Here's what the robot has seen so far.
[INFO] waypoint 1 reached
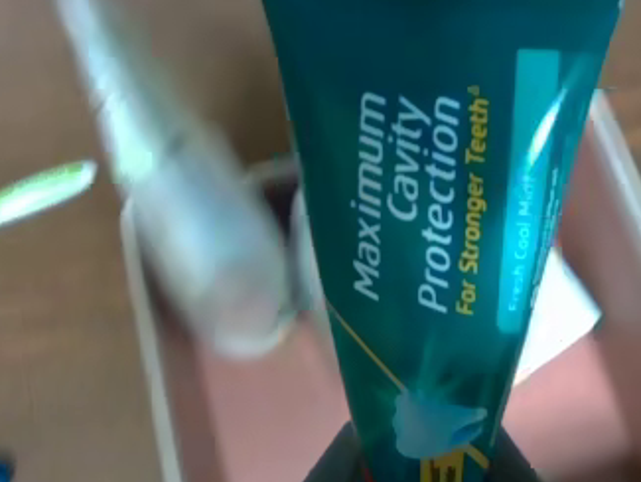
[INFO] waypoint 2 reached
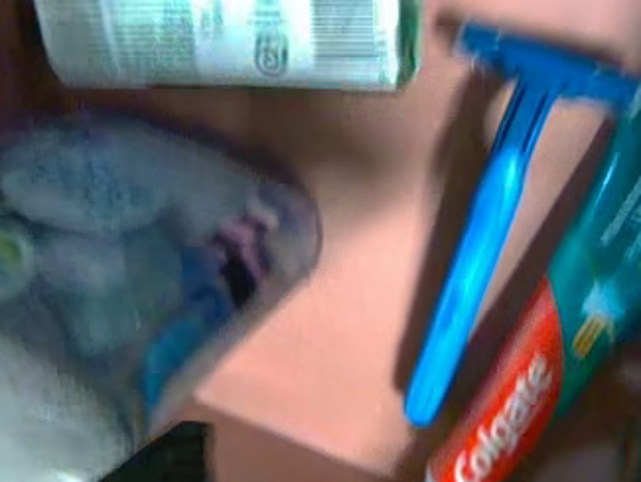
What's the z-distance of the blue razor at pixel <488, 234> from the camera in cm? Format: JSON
{"value_cm": 15.2}
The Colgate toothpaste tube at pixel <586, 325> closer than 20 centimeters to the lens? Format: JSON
{"value": true}
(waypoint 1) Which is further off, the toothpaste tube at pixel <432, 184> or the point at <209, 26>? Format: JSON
{"value": "point at <209, 26>"}
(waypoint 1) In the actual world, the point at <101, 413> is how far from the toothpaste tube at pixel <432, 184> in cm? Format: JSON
{"value_cm": 28.2}
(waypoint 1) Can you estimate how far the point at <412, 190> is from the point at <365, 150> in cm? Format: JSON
{"value_cm": 0.6}
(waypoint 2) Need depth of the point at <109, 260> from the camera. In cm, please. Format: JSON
{"value_cm": 12.7}
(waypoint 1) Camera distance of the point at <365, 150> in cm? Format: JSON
{"value_cm": 6.0}
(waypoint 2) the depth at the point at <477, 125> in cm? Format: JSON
{"value_cm": 15.6}
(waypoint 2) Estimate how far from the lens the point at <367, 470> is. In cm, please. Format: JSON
{"value_cm": 21.6}
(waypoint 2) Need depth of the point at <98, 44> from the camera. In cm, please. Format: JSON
{"value_cm": 15.4}
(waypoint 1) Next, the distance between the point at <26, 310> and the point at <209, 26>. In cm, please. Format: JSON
{"value_cm": 17.6}
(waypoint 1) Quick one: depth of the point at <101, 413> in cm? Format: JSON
{"value_cm": 30.6}
